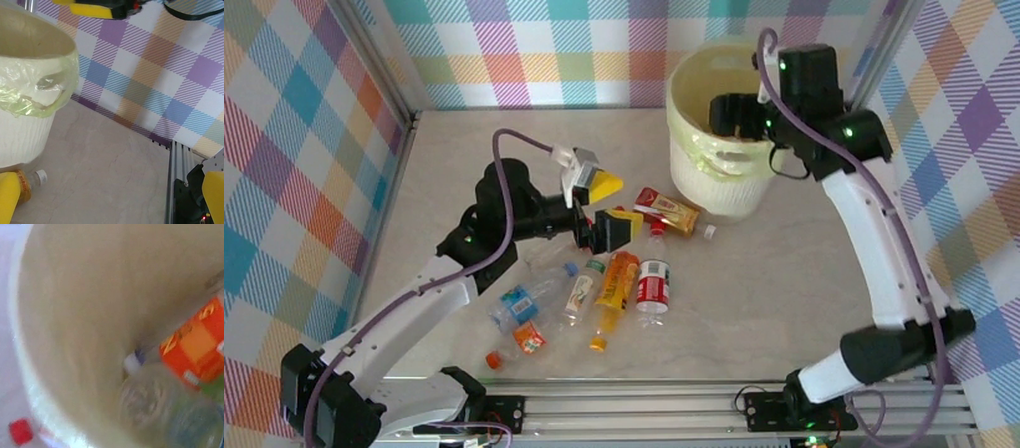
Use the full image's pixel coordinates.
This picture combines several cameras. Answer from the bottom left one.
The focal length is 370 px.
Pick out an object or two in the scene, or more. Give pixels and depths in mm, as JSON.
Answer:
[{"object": "bin", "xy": [105, 243], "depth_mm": 291}]

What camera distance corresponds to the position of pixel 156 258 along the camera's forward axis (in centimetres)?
35.6

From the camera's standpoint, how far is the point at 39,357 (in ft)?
0.648

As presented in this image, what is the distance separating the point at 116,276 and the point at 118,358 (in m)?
0.104

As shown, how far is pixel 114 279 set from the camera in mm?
329

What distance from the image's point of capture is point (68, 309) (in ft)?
0.885

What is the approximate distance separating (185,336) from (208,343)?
2.4cm

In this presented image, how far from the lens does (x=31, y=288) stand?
0.219 metres

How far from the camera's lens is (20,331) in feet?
0.655

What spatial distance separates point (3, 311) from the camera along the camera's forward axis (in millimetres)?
579

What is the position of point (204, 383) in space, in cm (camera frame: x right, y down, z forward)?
(8.7, 4.4, 34.4)

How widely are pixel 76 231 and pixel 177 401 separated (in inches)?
5.77

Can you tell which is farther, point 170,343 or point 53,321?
point 170,343

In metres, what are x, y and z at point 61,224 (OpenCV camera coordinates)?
(-0.035, -0.076, 0.246)

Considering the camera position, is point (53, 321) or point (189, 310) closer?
point (53, 321)

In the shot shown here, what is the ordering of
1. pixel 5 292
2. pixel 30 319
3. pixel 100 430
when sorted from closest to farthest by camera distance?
pixel 100 430, pixel 30 319, pixel 5 292

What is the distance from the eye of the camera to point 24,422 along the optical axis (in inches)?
18.05

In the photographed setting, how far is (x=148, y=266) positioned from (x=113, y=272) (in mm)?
52
